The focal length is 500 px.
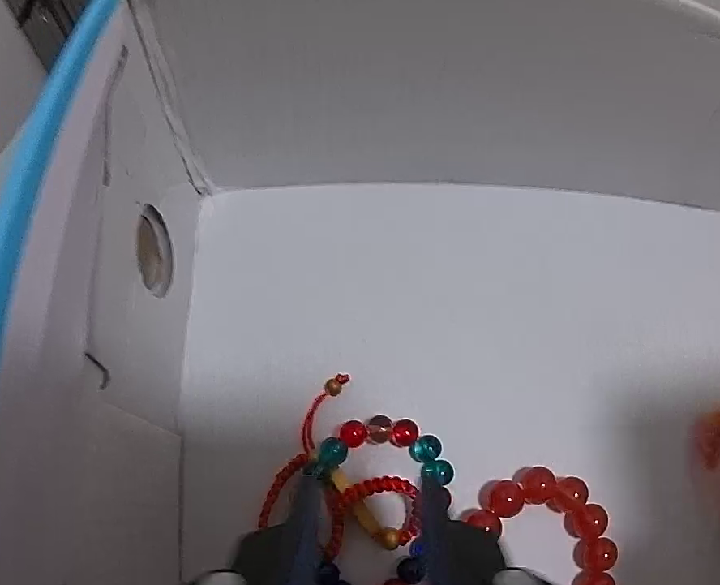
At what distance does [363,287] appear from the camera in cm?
20.5

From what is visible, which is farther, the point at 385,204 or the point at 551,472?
the point at 385,204

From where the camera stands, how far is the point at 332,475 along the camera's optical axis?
0.532 feet

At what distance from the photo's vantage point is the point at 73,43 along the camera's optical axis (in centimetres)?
10.6

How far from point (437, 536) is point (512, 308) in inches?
5.22

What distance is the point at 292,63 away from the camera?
0.166 metres

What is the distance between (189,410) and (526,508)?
0.133 meters

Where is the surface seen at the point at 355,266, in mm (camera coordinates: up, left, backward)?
(11, 2, -209)

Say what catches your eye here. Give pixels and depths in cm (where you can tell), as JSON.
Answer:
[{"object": "multicoloured bead bracelet", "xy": [357, 432]}, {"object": "red cord bracelet", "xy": [282, 491]}, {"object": "white box", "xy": [452, 109], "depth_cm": 19.0}]

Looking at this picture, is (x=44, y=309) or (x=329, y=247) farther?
(x=329, y=247)

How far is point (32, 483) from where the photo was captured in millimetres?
77

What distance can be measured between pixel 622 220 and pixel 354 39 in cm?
15.9

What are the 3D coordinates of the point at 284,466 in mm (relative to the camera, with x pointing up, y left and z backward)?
(-62, 28, -171)

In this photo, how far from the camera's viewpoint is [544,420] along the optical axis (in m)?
0.181

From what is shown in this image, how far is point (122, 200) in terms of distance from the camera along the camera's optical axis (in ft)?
0.455

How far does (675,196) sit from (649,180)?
2.6 cm

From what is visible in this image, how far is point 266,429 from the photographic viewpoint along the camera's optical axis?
0.177 meters
